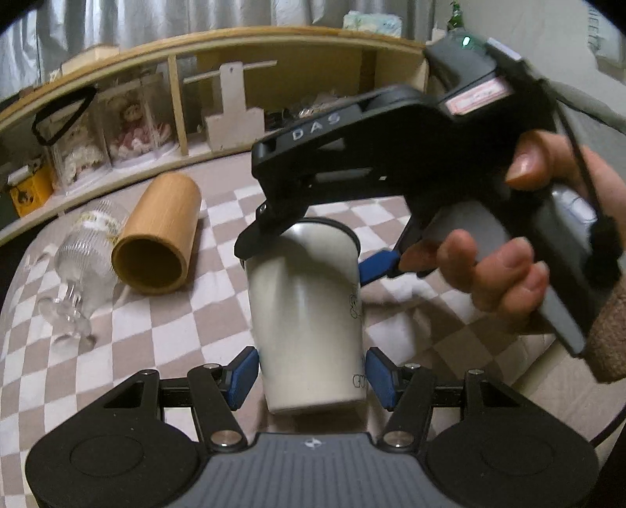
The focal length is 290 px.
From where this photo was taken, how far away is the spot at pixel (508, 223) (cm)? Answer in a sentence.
The estimated depth of the spot at pixel (508, 223) from the camera is 10.4 cm.
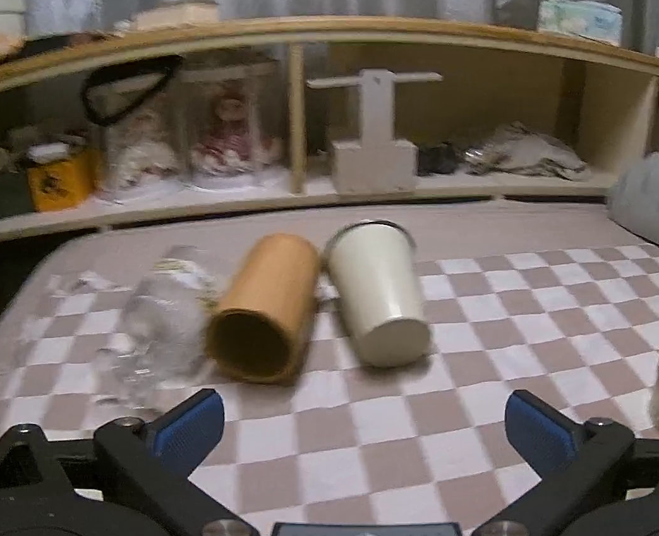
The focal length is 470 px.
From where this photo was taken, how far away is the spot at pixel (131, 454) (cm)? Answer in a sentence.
The estimated depth of the spot at pixel (131, 454) from the camera is 8.0 cm.
